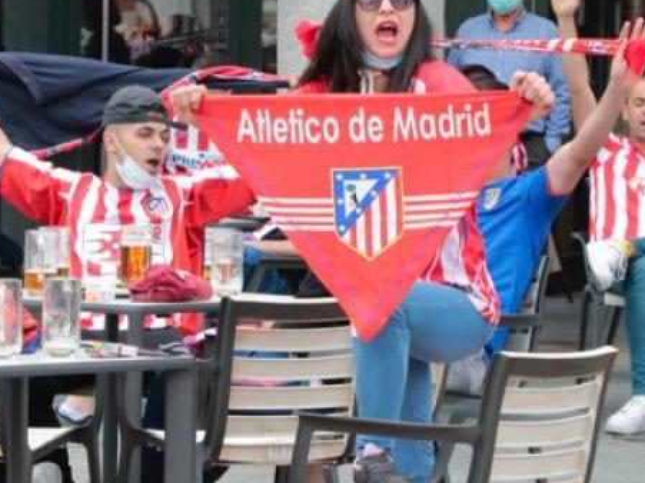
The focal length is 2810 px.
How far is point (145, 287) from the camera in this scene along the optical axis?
8.20m

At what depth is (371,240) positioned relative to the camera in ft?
23.8

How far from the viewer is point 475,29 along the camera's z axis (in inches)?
524

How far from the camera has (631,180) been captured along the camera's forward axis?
40.1 ft

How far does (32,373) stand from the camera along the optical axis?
670cm

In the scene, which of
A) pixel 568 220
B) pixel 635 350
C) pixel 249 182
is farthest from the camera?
pixel 568 220

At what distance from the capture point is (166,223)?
859 centimetres

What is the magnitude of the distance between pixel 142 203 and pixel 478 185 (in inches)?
60.3

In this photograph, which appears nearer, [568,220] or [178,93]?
[178,93]

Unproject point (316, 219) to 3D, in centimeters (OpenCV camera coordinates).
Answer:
(-1, -6, 738)

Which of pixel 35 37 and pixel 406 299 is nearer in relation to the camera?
pixel 406 299

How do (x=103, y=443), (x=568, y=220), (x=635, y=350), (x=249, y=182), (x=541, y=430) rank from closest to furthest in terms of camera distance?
1. (x=541, y=430)
2. (x=249, y=182)
3. (x=103, y=443)
4. (x=635, y=350)
5. (x=568, y=220)

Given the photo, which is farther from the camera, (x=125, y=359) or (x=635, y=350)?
(x=635, y=350)

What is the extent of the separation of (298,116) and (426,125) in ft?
1.11

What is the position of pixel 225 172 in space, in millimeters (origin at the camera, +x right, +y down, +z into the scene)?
(-302, -215, 8721)

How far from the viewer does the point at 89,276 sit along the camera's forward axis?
8.48 m

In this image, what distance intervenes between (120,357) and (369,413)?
686 millimetres

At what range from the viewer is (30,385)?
863cm

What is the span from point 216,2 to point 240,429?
31.4ft

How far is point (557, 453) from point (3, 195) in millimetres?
2809

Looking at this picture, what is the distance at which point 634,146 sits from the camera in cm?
1230

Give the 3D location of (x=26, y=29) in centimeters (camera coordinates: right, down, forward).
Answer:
(-182, -130, 1725)

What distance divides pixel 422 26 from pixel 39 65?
1961 millimetres
